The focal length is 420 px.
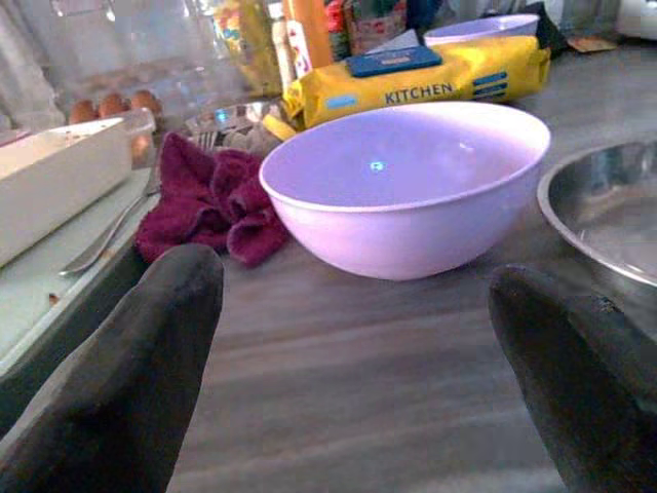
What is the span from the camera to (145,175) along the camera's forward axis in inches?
15.38

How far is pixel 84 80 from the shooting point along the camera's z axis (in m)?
0.729

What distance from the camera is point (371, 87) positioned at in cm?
38.2

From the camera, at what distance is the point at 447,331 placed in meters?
0.180

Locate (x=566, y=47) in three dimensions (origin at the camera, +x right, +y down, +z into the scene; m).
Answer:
(0.324, -0.271, 0.570)

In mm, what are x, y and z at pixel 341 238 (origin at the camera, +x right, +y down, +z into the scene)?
(4, -2, 173)

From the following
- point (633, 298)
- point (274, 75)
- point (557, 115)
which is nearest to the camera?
point (633, 298)

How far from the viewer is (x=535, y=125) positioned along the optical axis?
196 mm

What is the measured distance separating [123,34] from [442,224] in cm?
72.8

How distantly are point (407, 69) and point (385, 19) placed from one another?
18.1 cm

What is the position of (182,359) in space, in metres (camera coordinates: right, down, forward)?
(-0.027, 0.021, 0.075)

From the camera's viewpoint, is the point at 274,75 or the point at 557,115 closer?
the point at 557,115

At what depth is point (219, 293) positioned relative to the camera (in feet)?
0.326

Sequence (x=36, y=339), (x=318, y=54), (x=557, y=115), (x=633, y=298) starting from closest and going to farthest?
(x=633, y=298) < (x=36, y=339) < (x=557, y=115) < (x=318, y=54)

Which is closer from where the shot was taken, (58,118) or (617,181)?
(617,181)

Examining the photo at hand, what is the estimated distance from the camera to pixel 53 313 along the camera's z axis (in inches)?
8.38

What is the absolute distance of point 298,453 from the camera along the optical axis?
0.146 m

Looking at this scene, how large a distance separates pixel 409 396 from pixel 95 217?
27.4 cm

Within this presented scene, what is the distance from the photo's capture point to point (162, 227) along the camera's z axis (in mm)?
265

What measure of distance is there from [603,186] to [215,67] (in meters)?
0.602

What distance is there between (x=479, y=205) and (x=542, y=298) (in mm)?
83

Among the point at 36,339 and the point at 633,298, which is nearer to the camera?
the point at 633,298

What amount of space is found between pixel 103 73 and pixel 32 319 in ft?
2.131
